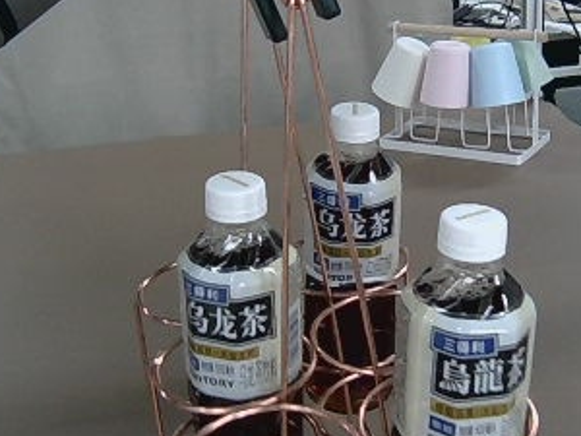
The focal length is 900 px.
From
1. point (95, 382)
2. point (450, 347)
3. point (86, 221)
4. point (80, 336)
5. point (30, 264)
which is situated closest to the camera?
point (450, 347)

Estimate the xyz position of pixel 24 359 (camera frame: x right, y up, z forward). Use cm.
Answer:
(-24.2, -13.0, 84.7)

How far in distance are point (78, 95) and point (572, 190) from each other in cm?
125.4

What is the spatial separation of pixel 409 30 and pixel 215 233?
95.3cm

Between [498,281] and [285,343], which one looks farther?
[285,343]

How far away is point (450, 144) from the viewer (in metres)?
1.325

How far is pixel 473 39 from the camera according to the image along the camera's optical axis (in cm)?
126.2

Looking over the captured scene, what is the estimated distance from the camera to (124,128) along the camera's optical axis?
6.777 ft

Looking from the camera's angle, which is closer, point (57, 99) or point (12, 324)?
point (12, 324)

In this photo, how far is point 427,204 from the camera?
112.0cm

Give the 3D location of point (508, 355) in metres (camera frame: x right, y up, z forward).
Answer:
(0.095, -0.060, 0.385)

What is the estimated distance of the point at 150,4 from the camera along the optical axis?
6.507ft

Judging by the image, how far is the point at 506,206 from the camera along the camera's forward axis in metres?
1.090

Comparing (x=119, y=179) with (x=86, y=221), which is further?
(x=119, y=179)

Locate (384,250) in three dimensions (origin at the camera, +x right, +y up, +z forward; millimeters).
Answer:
(60, -21, 566)

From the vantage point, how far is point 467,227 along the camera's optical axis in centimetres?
38.6

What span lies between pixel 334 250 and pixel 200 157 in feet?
2.734

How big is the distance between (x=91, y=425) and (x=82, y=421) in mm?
12

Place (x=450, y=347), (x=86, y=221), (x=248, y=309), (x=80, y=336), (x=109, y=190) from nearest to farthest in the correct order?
(x=450, y=347) → (x=248, y=309) → (x=80, y=336) → (x=86, y=221) → (x=109, y=190)

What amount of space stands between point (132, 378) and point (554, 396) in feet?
1.190

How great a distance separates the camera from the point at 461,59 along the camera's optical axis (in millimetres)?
1219

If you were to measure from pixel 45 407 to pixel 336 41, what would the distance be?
4.723 feet

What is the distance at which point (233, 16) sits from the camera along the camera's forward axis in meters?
2.011
